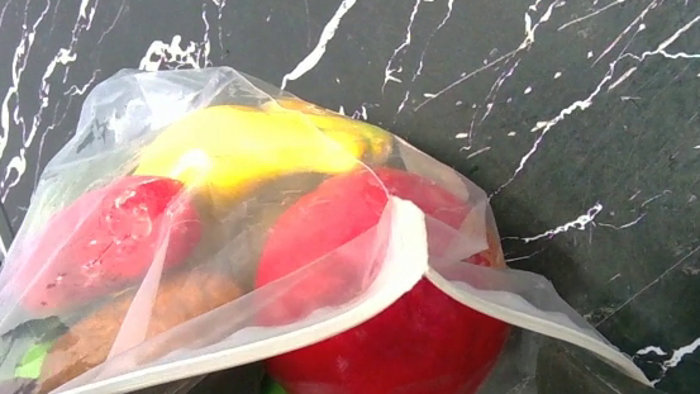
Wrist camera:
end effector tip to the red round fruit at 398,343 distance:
0.024 m
